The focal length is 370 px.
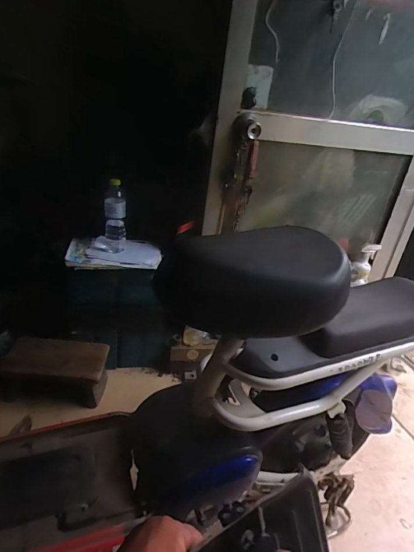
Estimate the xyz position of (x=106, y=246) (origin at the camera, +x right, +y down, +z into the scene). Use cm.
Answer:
(-33.7, -10.0, 123.0)

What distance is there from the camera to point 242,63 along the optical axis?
1023mm

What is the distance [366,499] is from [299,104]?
1122mm

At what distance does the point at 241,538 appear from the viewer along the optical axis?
1.291 ft

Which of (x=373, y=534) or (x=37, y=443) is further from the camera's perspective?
(x=373, y=534)

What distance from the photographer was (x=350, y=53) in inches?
41.55

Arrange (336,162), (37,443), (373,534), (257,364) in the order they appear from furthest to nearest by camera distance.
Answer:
(336,162)
(373,534)
(37,443)
(257,364)

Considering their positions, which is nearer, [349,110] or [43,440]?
[43,440]

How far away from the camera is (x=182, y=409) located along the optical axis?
0.70 meters

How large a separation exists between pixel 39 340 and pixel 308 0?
1.20 m

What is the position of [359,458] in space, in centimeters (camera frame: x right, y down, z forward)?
(45.9, 55.0, 111.0)

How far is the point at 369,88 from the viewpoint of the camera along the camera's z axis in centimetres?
111.8

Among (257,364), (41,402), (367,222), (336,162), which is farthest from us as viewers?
(367,222)

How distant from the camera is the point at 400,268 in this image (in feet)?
4.93

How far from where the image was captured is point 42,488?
626mm

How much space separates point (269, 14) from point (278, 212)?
544 millimetres

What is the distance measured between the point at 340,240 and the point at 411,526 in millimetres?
883

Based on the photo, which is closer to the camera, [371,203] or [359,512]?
[359,512]

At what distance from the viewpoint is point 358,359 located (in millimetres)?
641

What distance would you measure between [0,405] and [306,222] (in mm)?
1099

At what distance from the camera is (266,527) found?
0.41m

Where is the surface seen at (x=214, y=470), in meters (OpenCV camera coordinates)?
(0.013, 0.337, 0.638)

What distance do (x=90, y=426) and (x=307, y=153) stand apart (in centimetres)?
98.4
